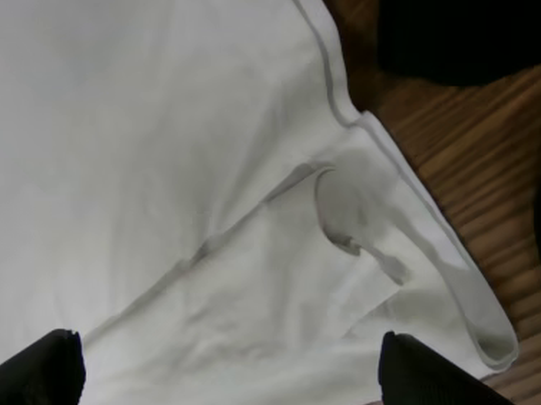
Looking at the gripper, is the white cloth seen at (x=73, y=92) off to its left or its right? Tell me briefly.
left
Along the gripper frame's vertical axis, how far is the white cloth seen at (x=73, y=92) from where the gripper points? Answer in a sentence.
I'd say 1.9 cm up.
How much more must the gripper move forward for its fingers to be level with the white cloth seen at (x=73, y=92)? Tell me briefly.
14.5 cm or so.
